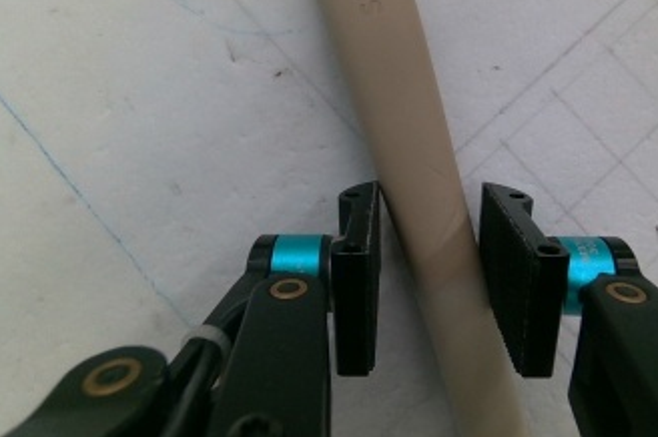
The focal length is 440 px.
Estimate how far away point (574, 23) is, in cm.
11.8
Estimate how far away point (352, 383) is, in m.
0.107
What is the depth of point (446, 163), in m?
0.089
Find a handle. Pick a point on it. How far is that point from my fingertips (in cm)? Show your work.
Where the fingertips would meet: at (426, 227), depth ≈ 11.4 cm
Handle: at (420, 189), depth ≈ 8.7 cm
Ahead = object depth - fingertip depth = 8.7 - 11.4 = -2.7 cm
Right of the fingertips ≈ -0.3 cm
Down from the fingertips ≈ -0.9 cm
Distance = √(ahead² + right² + down²) = √((-2.7)² + (-0.3)² + (-0.9)²) = 2.9 cm
